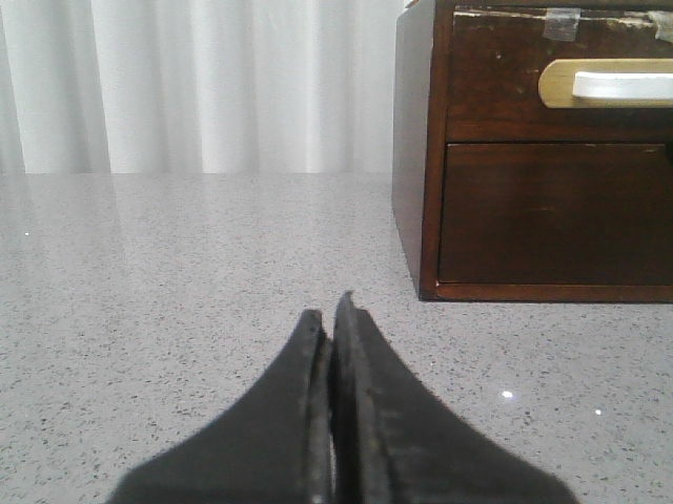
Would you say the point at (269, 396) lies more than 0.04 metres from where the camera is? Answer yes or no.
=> yes
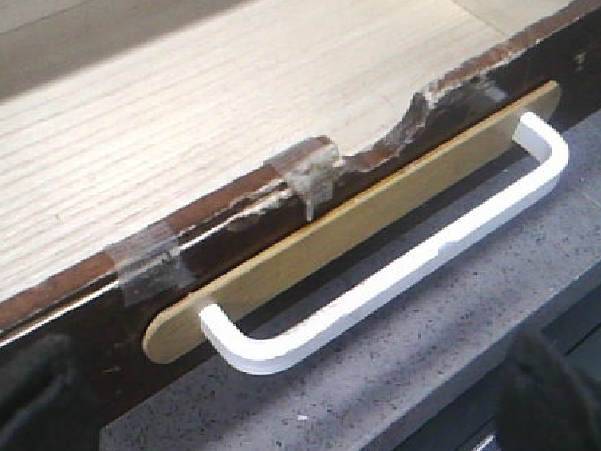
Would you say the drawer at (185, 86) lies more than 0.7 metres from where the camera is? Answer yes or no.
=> no
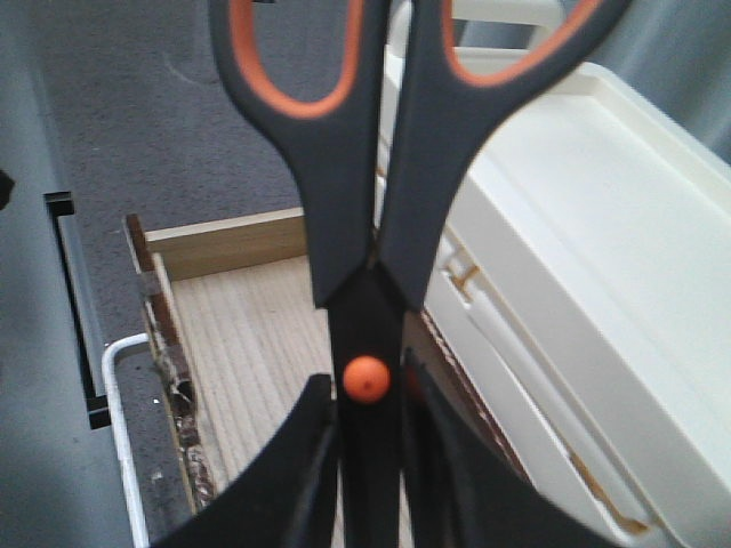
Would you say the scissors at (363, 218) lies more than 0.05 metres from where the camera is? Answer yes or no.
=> yes
